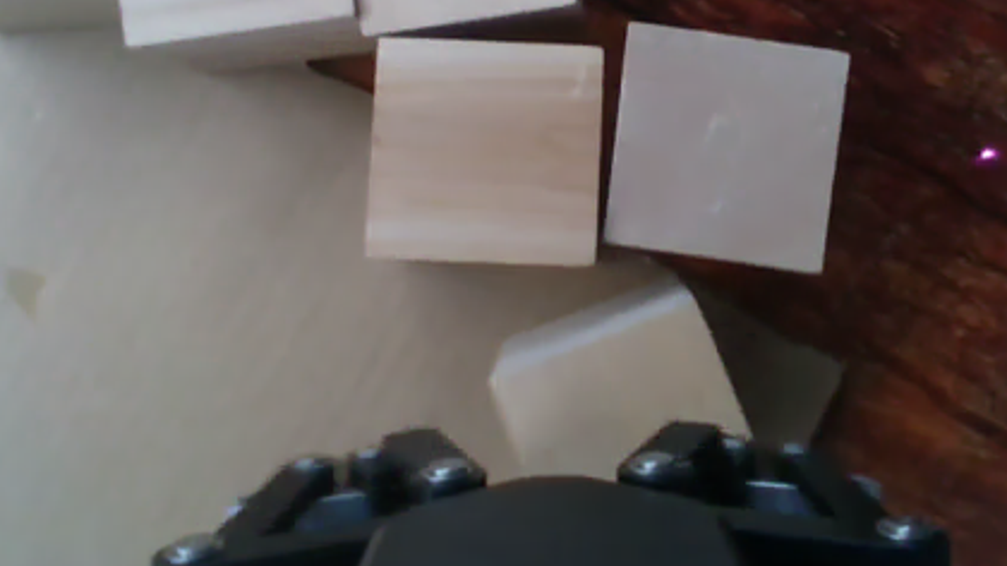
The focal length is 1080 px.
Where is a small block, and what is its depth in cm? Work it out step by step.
Position in the image: (732, 99)
Edge pixels: (710, 257), (740, 38)
Size in the image = √((740 - 710)² + (257 - 38)²) = 221 px
True size ≈ 5.8 cm
Distance from the camera = focal length · true size / size in the image = 1080 · 5.8 / 221 = 28.3 cm
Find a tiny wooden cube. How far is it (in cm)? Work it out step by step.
Position in the image: (485, 106)
Edge pixels: (372, 147), (598, 156)
Size in the image = √((598 - 372)² + (156 - 147)²) = 226 px
True size ≈ 5.9 cm
Distance from the camera = focal length · true size / size in the image = 1080 · 5.9 / 226 = 28.2 cm
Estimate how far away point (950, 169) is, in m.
0.344
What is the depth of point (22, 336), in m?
0.346
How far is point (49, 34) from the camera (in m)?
0.346
